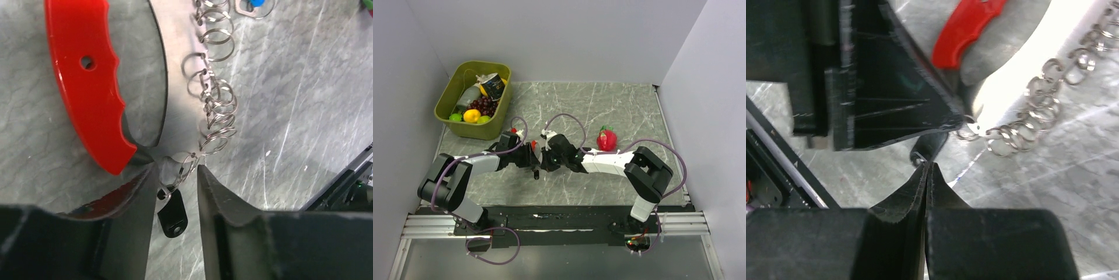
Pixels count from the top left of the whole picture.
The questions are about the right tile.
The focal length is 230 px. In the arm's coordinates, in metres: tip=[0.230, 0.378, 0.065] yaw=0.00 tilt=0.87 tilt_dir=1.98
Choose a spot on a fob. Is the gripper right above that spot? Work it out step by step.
Fob: at (931, 147)
Where the gripper would land: (957, 155)
Gap right in the picture ≈ -0.024 m
Gap up in the picture ≈ 0.005 m
Picture right, in the arm's axes = (cos(yaw), sin(yaw)) = (cos(0.00), sin(0.00)) = (1.000, 0.000)
Picture up, in the arm's axes = (-sin(yaw), cos(yaw)) = (0.000, 1.000)
Move = gap right · picture right + gap up · picture up = -0.024 · (1.000, 0.000) + 0.005 · (0.000, 1.000) = (-0.024, 0.005) m
Target = tip + move = (0.230, 0.378) + (-0.024, 0.005) = (0.206, 0.383) m
Distance to move = √((-0.024)² + 0.005²) = 0.025 m
Lined up (within 0.02 m)? 0.025 ≥ 0.02, so no
